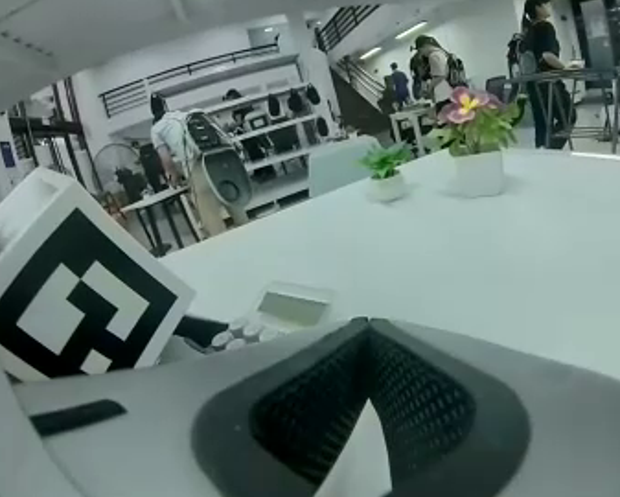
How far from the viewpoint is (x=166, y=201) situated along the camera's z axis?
86.23 inches

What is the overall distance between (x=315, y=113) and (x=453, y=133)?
3504mm

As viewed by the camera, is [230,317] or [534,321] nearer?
[534,321]

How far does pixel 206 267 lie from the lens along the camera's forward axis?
1.519 ft

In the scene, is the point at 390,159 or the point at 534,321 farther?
the point at 390,159

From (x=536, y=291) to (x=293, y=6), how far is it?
4599mm

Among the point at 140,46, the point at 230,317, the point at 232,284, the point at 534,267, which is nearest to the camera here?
the point at 534,267

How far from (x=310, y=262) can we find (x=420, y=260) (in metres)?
0.141

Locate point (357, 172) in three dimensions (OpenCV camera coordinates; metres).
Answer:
(0.420, -0.681, 2.405)

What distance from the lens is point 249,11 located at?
3114 mm

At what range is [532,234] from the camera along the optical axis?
0.759ft

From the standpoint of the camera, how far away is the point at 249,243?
499mm

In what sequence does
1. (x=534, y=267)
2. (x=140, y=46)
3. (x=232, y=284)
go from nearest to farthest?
(x=534, y=267) → (x=232, y=284) → (x=140, y=46)

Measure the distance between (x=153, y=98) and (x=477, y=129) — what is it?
3.595 metres

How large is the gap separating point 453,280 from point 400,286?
1.96 inches

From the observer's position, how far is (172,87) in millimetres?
3009

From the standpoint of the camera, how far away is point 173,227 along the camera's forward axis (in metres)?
2.408

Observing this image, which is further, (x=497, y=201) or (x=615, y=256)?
(x=497, y=201)

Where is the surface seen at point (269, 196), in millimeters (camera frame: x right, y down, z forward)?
(-540, -671, 3642)

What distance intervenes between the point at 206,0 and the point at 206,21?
1.067 ft

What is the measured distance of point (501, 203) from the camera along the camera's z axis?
1.014ft

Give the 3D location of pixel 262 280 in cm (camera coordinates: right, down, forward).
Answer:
(-6.0, 4.1, 35.8)

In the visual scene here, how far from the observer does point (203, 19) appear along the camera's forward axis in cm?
308.4
